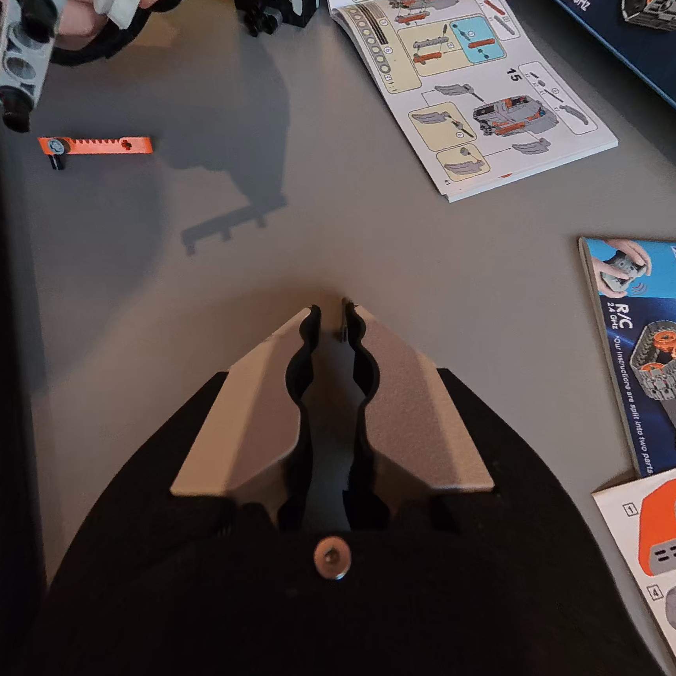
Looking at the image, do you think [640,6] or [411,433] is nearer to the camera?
[411,433]

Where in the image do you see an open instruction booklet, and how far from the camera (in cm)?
[471, 83], 21.6 cm

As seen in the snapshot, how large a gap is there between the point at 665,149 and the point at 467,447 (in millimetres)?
265

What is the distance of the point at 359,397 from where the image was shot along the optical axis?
14.8 cm

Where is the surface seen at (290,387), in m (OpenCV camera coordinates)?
(-0.014, 0.014, 0.092)

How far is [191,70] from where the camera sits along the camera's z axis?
8.47 inches

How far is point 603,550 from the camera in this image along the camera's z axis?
13.0 cm

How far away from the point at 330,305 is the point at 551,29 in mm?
283

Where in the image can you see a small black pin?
(343, 322)

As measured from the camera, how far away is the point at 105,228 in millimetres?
173

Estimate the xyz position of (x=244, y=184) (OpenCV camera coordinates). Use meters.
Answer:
(-0.056, -0.091, 0.186)

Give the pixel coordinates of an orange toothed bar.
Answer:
[95, 145]

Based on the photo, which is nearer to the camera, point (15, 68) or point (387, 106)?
point (15, 68)

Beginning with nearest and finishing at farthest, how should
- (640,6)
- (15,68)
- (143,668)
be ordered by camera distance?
(143,668)
(15,68)
(640,6)

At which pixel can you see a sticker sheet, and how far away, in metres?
(662, 552), 0.128 metres

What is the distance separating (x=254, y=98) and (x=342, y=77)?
0.06m

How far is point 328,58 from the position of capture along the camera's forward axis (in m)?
0.22

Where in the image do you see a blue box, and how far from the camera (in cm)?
[634,1], 18.6 cm

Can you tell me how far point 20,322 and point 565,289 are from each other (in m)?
0.28

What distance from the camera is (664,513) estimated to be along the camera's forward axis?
0.434 feet

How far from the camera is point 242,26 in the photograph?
0.760 ft

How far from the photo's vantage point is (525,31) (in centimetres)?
23.7
